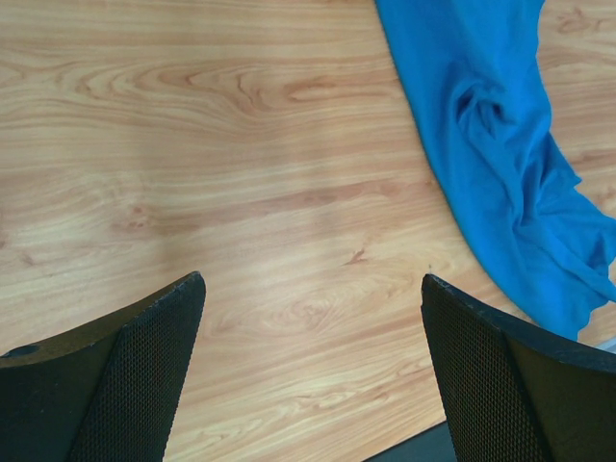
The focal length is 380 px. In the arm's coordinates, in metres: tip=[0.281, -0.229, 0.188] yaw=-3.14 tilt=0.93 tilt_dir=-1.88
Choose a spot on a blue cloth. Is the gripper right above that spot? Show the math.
Blue cloth: pixel (542, 241)
Where the gripper would land: (230, 258)
Error right in the picture ~ 0.362 m
Error up in the picture ~ 0.016 m
Picture right, in the arm's axes = (cos(yaw), sin(yaw)) = (cos(-3.14), sin(-3.14)) = (-1.000, -0.002)
Picture up, in the arm's axes = (-sin(yaw), cos(yaw)) = (0.002, -1.000)
Move = error right * picture right + error up * picture up = 0.362 * (-1.000, -0.002) + 0.016 * (0.002, -1.000) = (-0.362, -0.017) m
Goal = tip + move = (0.281, -0.229) + (-0.362, -0.017) = (-0.081, -0.246) m
Distance to move = sqrt((-0.362)**2 + (-0.017)**2) = 0.362 m
Lined up (within 0.02 m)? 0.362 >= 0.02, so no
